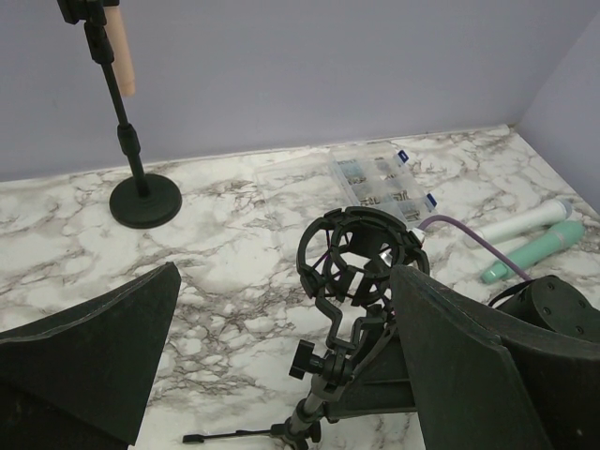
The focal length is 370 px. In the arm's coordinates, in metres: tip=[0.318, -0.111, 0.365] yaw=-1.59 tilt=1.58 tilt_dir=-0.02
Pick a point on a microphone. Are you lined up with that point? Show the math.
Microphone: at (115, 28)
Spot straight below the gripper: (252, 443)
Offset right in the image ≈ -0.196 m
Offset up in the image ≈ 0.357 m
Image right, in the arm's axes = (cos(yaw), sin(yaw)) = (cos(-1.59), sin(-1.59)) = (-0.019, -1.000)
Image up, in the arm's axes = (-sin(yaw), cos(yaw)) = (1.000, -0.019)
Move = offset right · image right + offset up · image up = -0.196 · (-0.019, -1.000) + 0.357 · (1.000, -0.019) = (0.361, 0.189) m
Goal = tip + move = (0.318, -0.111) + (0.361, 0.189) = (0.679, 0.078) m
Distance to move = √(0.361² + 0.189²) = 0.407 m
Lined up (within 0.02 m)? 0.407 ≥ 0.02, so no
